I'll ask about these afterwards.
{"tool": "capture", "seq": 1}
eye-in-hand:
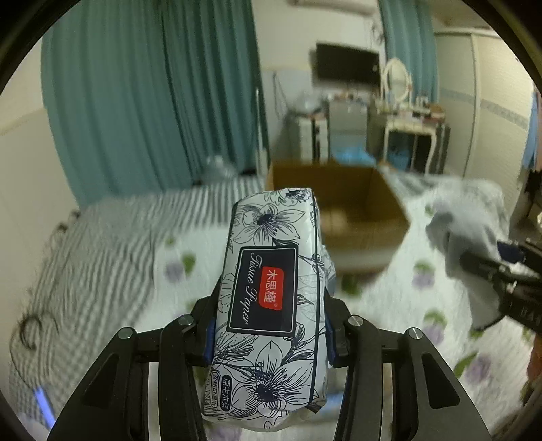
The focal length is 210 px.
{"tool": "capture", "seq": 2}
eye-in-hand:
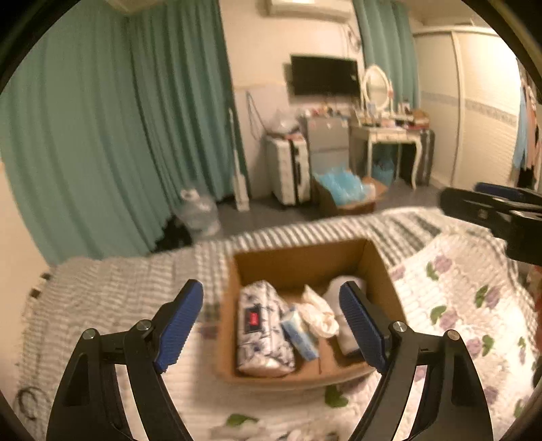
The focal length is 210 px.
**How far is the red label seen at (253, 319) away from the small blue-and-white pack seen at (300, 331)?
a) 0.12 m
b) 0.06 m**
b

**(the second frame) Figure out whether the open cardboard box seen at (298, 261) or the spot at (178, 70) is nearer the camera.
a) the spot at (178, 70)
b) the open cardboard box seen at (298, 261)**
b

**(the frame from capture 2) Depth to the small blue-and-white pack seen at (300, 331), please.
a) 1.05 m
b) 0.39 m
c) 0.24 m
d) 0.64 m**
c

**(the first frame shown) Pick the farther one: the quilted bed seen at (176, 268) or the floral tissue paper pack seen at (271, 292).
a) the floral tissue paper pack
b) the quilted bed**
b

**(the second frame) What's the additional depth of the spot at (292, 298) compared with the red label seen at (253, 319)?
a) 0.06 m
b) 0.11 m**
b

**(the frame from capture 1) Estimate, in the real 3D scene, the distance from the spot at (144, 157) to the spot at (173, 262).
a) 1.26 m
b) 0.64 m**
a

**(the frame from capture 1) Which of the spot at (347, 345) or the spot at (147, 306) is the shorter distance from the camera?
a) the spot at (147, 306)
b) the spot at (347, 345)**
b

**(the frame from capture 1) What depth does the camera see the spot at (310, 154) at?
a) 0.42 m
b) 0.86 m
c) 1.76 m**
c

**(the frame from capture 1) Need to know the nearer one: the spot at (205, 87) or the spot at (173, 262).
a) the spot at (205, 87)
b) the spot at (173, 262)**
b

